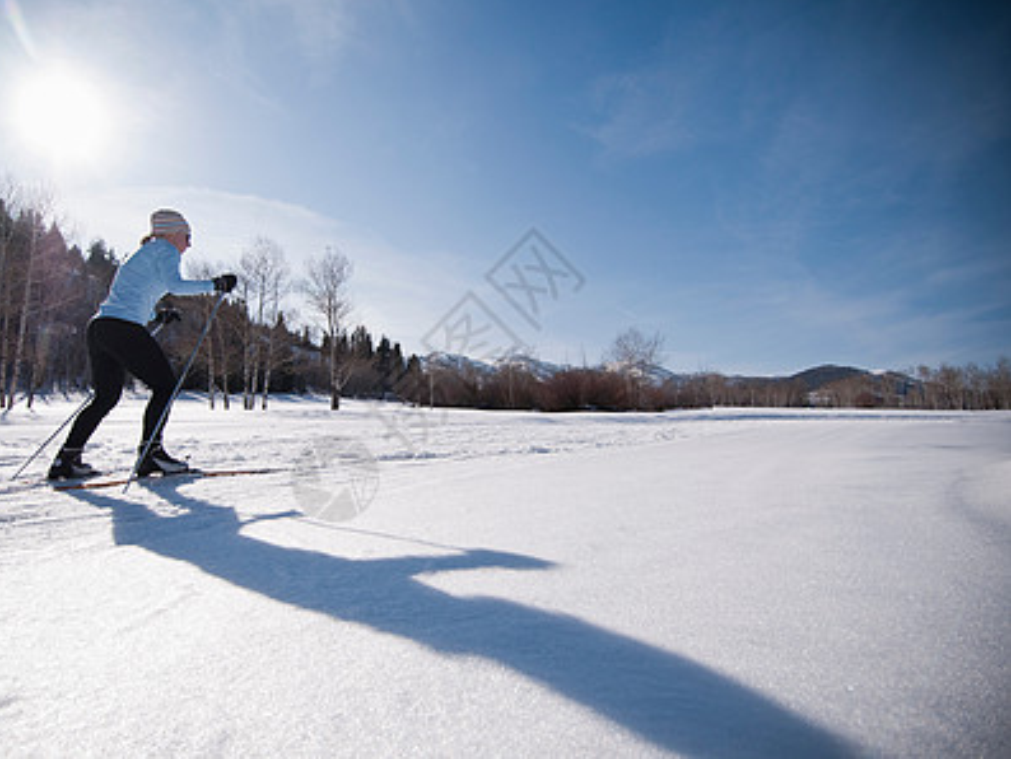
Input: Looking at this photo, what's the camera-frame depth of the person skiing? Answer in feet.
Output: 9.8
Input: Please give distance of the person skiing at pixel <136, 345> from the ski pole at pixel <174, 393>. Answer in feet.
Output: 1.2
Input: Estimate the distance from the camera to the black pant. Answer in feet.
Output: 10.0
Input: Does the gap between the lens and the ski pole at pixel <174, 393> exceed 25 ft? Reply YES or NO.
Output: NO
